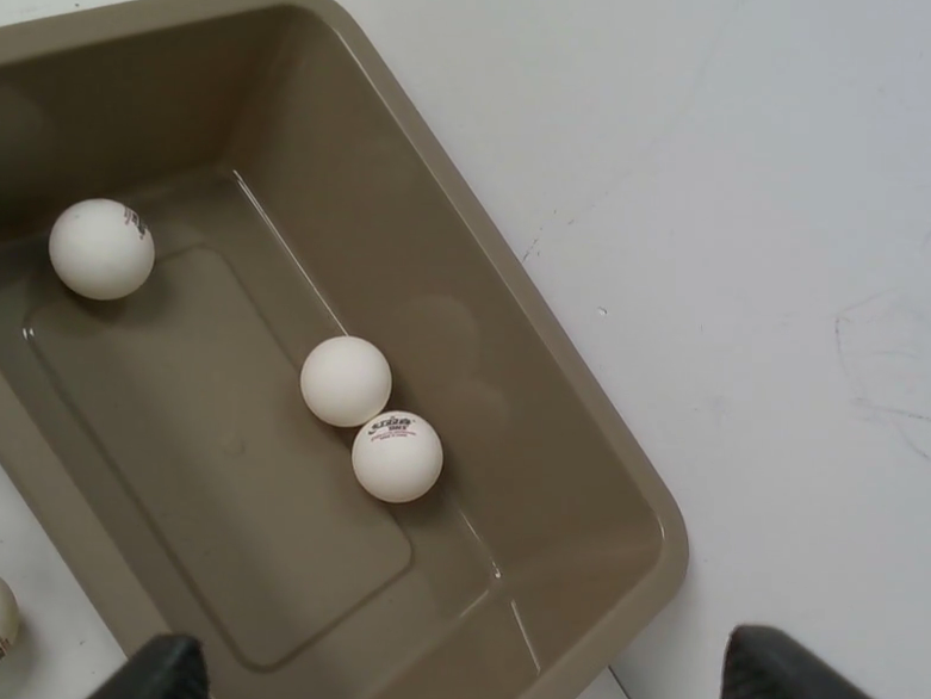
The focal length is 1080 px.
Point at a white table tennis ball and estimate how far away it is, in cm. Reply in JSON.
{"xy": [99, 239], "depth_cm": 42.5}
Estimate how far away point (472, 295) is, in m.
0.463
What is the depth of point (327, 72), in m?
0.464
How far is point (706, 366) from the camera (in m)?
0.429
